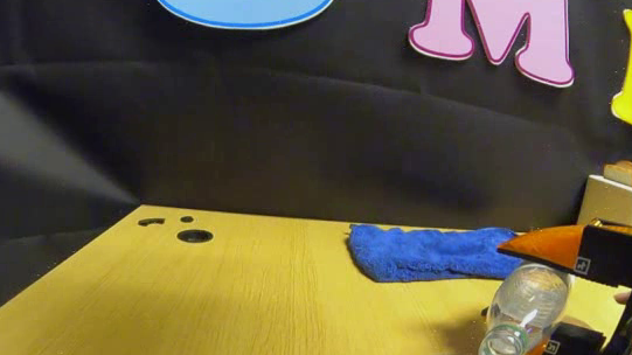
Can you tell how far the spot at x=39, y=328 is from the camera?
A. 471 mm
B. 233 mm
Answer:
B
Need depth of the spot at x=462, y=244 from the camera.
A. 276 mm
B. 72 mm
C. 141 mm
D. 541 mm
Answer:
D
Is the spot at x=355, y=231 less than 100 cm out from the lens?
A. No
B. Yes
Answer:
B
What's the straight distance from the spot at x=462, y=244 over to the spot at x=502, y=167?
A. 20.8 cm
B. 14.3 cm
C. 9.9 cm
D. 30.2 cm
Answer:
A
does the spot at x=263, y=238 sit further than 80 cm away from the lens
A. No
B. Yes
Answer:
A
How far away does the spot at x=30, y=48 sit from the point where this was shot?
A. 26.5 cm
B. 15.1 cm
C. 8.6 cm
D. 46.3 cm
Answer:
D
